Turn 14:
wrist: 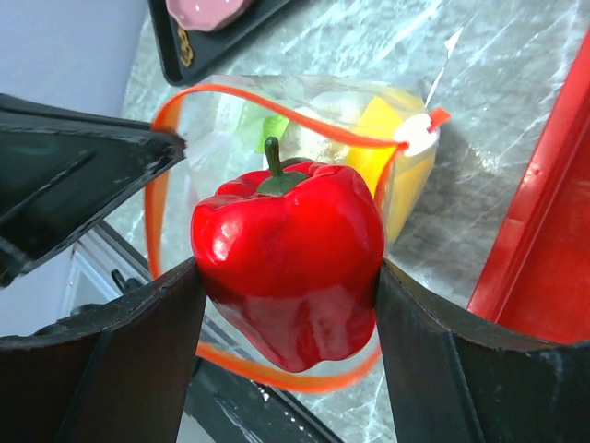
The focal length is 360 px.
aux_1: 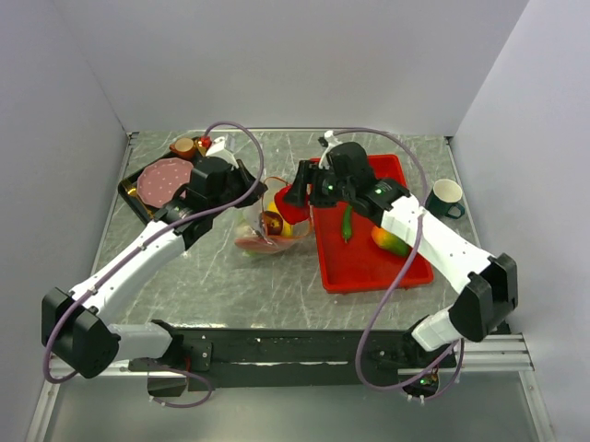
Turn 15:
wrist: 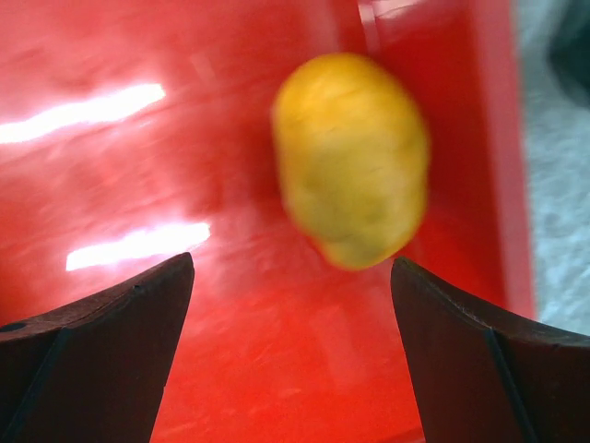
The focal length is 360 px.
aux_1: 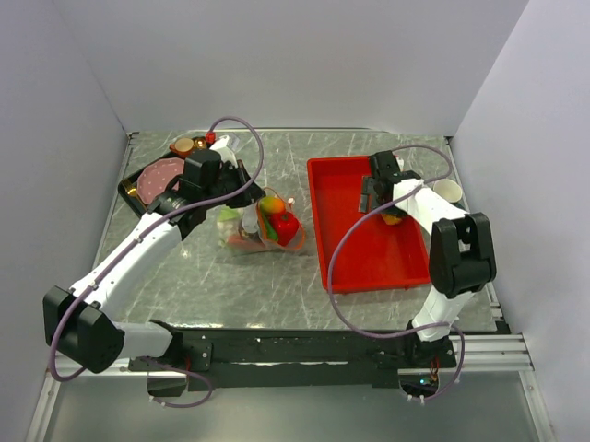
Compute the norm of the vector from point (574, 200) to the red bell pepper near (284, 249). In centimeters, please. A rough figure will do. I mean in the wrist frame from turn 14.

27

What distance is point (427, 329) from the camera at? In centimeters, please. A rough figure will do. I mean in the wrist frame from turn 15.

10

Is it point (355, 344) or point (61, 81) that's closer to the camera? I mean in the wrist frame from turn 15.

point (61, 81)

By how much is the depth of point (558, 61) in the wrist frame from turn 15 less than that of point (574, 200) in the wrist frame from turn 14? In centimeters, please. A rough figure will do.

9

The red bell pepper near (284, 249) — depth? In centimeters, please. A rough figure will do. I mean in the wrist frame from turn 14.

12

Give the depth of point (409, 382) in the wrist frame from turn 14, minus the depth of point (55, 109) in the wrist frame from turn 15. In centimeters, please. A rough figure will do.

-8

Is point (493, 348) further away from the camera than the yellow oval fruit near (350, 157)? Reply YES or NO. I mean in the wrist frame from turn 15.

NO

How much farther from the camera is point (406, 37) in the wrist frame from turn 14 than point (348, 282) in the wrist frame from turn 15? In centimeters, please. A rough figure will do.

14

